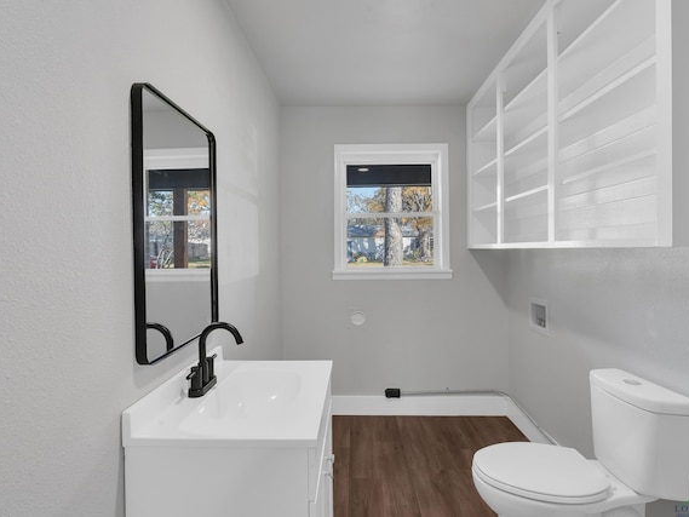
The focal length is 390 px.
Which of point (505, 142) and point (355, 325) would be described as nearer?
point (505, 142)

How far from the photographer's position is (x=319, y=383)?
143 cm

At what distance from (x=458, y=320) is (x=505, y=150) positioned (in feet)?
4.50

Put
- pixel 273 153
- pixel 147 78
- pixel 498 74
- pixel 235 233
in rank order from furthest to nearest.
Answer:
pixel 273 153
pixel 498 74
pixel 235 233
pixel 147 78

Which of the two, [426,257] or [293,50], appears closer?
[293,50]

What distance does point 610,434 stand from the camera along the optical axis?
61.9 inches

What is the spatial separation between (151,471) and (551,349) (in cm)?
228

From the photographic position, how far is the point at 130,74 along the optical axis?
108 centimetres

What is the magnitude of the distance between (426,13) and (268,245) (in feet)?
5.45

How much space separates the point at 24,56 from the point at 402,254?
9.23 feet

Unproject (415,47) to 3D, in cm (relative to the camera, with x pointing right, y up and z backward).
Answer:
(42, 123, -228)

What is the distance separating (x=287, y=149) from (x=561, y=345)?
7.84ft

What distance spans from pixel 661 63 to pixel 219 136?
63.2 inches

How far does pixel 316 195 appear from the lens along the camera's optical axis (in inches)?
125

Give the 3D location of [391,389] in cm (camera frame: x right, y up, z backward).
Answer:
(38, -106, -317)

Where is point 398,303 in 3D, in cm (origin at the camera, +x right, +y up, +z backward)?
(44, -36, -318)

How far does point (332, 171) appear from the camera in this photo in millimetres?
3174

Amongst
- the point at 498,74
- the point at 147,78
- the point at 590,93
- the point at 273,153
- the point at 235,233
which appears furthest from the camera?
the point at 273,153

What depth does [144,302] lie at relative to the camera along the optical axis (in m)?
1.11

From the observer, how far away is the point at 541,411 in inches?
102

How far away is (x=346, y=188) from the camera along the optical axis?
130 inches

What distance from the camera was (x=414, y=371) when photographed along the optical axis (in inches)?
125

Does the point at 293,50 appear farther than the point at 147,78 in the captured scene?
Yes
